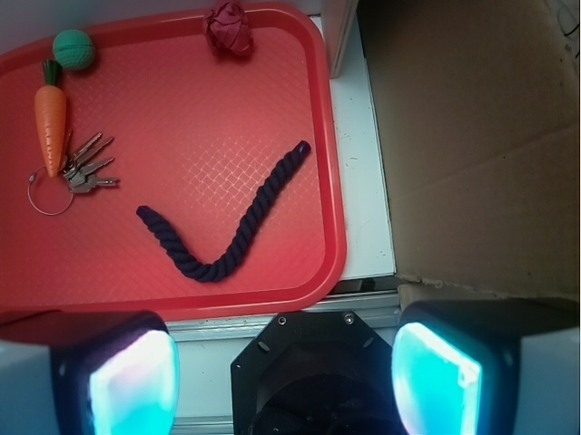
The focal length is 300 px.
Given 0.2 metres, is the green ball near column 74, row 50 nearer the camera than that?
No.
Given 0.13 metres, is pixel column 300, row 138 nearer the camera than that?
No.
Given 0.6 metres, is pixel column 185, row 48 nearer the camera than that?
Yes.
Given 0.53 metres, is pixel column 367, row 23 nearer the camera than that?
Yes.
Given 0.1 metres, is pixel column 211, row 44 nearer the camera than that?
No.
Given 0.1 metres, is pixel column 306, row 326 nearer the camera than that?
No.
